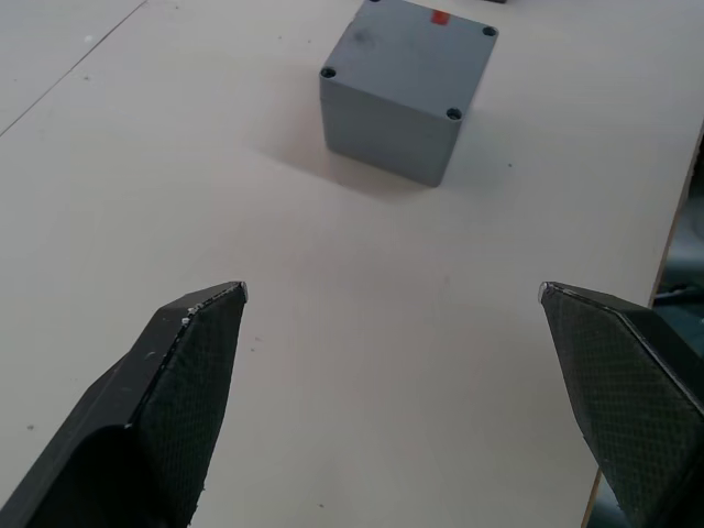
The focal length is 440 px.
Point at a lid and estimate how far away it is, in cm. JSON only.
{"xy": [407, 55], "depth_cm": 22.1}
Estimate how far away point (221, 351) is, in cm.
8.4
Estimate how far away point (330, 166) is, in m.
0.259
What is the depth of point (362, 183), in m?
0.255
